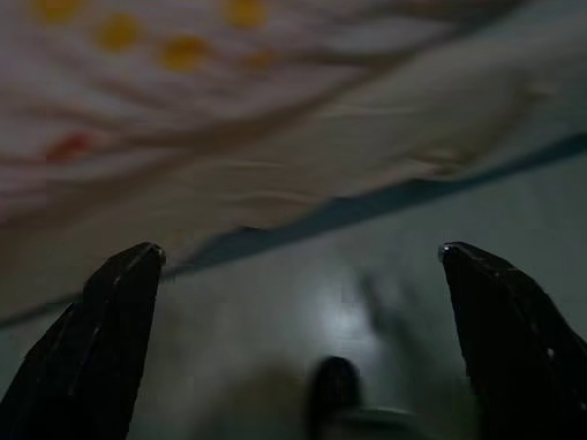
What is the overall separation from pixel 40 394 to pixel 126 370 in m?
0.021

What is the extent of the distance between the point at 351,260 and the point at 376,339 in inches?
4.31

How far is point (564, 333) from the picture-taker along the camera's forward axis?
3.04 inches

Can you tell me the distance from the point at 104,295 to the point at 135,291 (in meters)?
0.013

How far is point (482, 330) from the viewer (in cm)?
9.5

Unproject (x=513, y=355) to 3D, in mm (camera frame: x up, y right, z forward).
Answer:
(-23, 37, 82)

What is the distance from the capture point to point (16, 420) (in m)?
0.062

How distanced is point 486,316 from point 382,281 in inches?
22.50

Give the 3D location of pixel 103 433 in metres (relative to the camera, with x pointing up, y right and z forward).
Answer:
(-0.035, -0.031, 0.075)

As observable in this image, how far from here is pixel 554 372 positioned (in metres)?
0.071

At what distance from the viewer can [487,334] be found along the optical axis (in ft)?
0.305

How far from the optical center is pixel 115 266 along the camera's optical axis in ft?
0.296

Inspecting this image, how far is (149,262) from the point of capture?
0.102 meters

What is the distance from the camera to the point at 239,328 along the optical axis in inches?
24.97

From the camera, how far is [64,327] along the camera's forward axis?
0.246ft

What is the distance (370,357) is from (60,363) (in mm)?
599

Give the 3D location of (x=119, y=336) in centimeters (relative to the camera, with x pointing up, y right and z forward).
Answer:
(-2.1, -3.1, 8.3)
